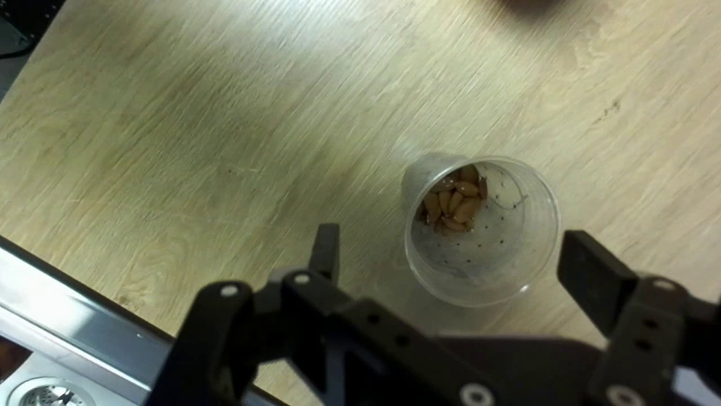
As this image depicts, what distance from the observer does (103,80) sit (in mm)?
319

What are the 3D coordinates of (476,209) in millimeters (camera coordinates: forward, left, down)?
(341, -93, 5)

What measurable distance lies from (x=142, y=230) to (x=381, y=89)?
9.26 inches

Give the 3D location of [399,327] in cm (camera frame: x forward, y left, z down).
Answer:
(9.0, -0.8, 2.7)

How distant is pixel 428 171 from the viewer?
296mm

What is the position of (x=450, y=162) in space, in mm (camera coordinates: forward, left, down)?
(294, -62, -30)

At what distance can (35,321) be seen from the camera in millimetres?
366

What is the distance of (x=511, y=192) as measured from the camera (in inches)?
13.21

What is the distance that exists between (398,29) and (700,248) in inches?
14.52

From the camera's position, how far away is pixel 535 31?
34.1 centimetres

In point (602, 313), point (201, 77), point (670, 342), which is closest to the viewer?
point (670, 342)

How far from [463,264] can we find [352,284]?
10.5 centimetres

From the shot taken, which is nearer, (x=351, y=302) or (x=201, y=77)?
(x=351, y=302)

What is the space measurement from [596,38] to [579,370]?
34.8 cm

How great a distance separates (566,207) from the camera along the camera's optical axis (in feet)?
1.268

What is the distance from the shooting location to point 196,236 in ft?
1.177

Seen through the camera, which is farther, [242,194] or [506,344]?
[242,194]

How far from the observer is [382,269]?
384mm

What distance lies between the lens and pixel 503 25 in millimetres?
337

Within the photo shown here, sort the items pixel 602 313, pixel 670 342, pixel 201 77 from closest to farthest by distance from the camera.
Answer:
pixel 670 342
pixel 602 313
pixel 201 77

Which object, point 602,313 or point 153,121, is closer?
point 602,313

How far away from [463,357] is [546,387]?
17 millimetres

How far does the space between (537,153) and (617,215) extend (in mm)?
106
